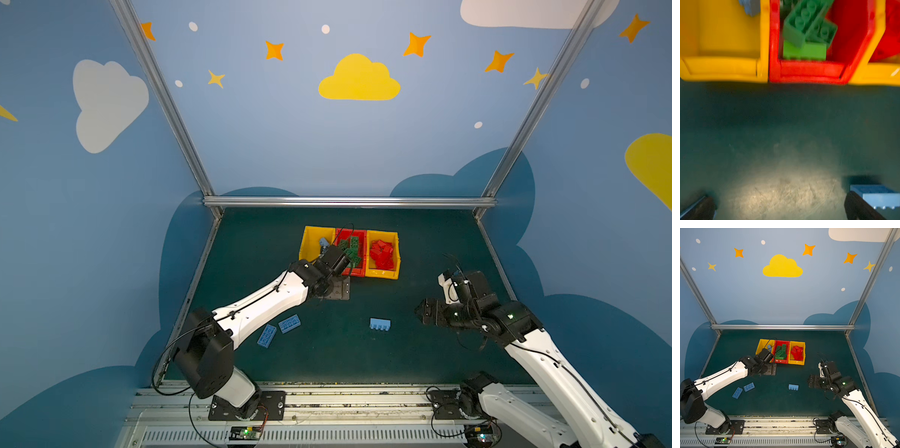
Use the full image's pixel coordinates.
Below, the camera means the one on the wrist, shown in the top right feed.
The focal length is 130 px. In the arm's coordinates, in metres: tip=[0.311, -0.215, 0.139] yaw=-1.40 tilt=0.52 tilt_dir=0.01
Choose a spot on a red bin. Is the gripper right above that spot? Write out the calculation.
Red bin: at (811, 69)
Going straight down, the gripper lands at: (768, 159)
Gap right in the image: about 0.056 m
Gap up in the image: about 0.123 m
Image right, in the arm's axes = (cos(yaw), sin(yaw)) = (cos(-1.40), sin(-1.40)) = (0.170, -0.985)
Image up, in the arm's axes = (-sin(yaw), cos(yaw)) = (0.985, 0.170)
Move = gap right * image right + gap up * image up = 0.056 * (0.170, -0.985) + 0.123 * (0.985, 0.170) = (0.131, -0.034) m
New position = tip + move = (0.311, -0.215) + (0.131, -0.034) = (0.442, -0.249) m
Distance to move = sqrt(0.131^2 + (-0.034)^2) = 0.135 m
Lined up (within 0.02 m)? 0.135 >= 0.02, so no
